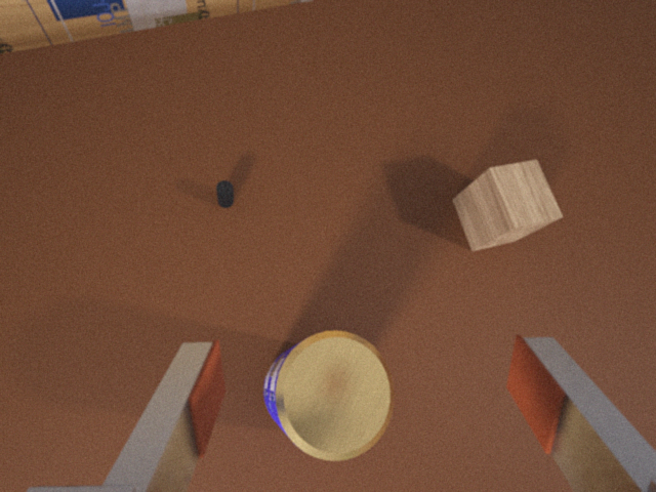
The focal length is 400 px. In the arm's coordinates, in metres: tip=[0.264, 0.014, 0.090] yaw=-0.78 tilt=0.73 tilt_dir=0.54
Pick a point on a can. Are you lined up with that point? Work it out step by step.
Can: pixel (331, 395)
Going straight down, the gripper lands at: (311, 370)
Offset right in the image ≈ 0.011 m
Offset up in the image ≈ -0.013 m
Image right, in the arm's axes = (cos(yaw), sin(yaw)) = (cos(-0.78), sin(-0.78)) = (0.711, -0.703)
Image up, in the arm's axes = (-sin(yaw), cos(yaw)) = (0.703, 0.711)
Move = offset right * image right + offset up * image up = 0.011 * (0.711, -0.703) + (-0.013) * (0.703, 0.711) = (-0.001, -0.017) m
Goal = tip + move = (0.264, 0.014) + (-0.001, -0.017) = (0.263, -0.003) m
Distance to move = sqrt((-0.001)^2 + (-0.017)^2) = 0.017 m
Lined up (within 0.02 m)? 0.017 < 0.02, so yes
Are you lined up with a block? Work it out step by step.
Block: pixel (505, 205)
Going straight down, the gripper lands at: (311, 370)
Offset right in the image ≈ 0.178 m
Offset up in the image ≈ 0.134 m
Image right, in the arm's axes = (cos(yaw), sin(yaw)) = (cos(-0.78), sin(-0.78)) = (0.711, -0.703)
Image up, in the arm's axes = (-sin(yaw), cos(yaw)) = (0.703, 0.711)
Move = offset right * image right + offset up * image up = 0.178 * (0.711, -0.703) + 0.134 * (0.703, 0.711) = (0.221, -0.030) m
Goal = tip + move = (0.264, 0.014) + (0.221, -0.030) = (0.485, -0.016) m
Distance to move = sqrt(0.221^2 + (-0.030)^2) = 0.223 m
Lined up (within 0.02 m)? 0.223 >= 0.02, so no
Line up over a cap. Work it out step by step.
Cap: pixel (224, 194)
Going straight down, the gripper lands at: (311, 370)
Offset right in the image ≈ -0.058 m
Offset up in the image ≈ 0.144 m
Image right, in the arm's axes = (cos(yaw), sin(yaw)) = (cos(-0.78), sin(-0.78)) = (0.711, -0.703)
Image up, in the arm's axes = (-sin(yaw), cos(yaw)) = (0.703, 0.711)
Move = offset right * image right + offset up * image up = -0.058 * (0.711, -0.703) + 0.144 * (0.703, 0.711) = (0.060, 0.143) m
Goal = tip + move = (0.264, 0.014) + (0.060, 0.143) = (0.324, 0.157) m
Distance to move = sqrt(0.060^2 + 0.143^2) = 0.155 m
Lined up before moving (within 0.02 m)? 0.155 >= 0.02, so no
